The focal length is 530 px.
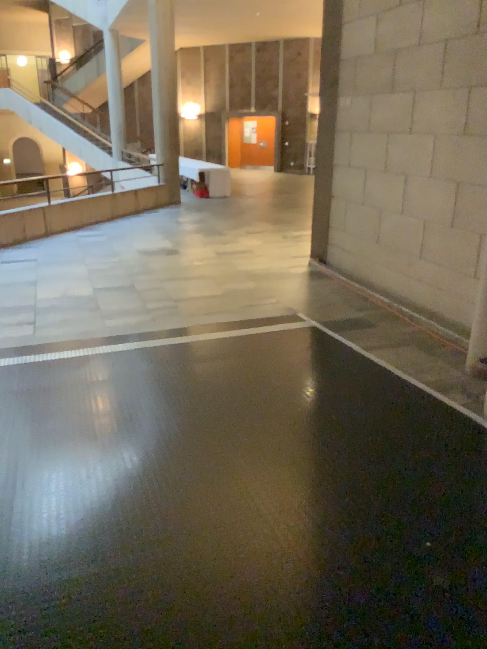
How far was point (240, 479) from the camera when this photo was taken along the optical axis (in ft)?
8.23

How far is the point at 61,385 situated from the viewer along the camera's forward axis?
11.9 ft

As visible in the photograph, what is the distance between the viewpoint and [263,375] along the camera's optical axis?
370 centimetres

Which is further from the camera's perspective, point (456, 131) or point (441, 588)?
point (456, 131)

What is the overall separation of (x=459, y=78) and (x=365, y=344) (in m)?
2.41

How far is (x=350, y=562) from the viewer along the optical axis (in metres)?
1.98

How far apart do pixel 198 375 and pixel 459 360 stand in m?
2.09

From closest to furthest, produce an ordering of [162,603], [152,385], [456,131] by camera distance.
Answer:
[162,603], [152,385], [456,131]

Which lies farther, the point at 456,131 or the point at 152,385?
the point at 456,131

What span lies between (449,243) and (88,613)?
14.0 feet

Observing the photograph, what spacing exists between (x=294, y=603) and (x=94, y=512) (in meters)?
0.96

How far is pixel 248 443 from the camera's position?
2.82 m

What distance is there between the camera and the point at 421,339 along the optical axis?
15.3ft

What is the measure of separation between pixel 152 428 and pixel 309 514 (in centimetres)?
110

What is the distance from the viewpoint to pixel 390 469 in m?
2.57

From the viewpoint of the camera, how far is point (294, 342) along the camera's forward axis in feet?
14.3

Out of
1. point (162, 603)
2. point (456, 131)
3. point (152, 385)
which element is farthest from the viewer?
point (456, 131)

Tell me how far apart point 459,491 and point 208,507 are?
113 cm

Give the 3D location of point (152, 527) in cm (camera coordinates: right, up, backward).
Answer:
(-37, -86, -219)

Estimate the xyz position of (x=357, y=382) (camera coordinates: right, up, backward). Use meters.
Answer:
(0.78, -0.44, -3.59)

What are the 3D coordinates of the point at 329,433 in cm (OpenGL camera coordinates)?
(48, -64, -291)

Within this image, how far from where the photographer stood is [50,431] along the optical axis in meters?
2.98
